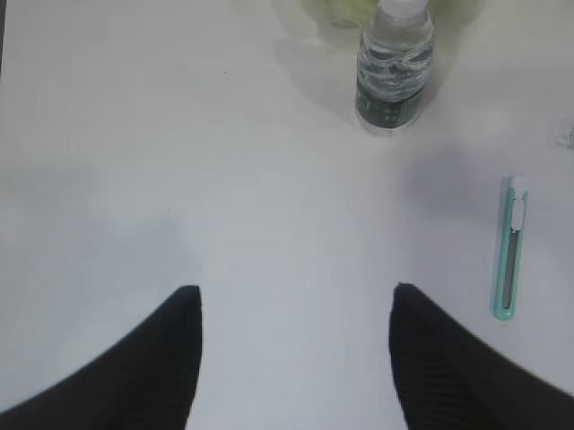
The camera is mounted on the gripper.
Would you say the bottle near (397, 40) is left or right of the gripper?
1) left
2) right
2) right
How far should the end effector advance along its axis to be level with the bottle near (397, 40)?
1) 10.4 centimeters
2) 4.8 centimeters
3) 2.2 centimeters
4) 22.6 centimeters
4) 22.6 centimeters
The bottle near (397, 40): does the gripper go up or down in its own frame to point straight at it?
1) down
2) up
2) up
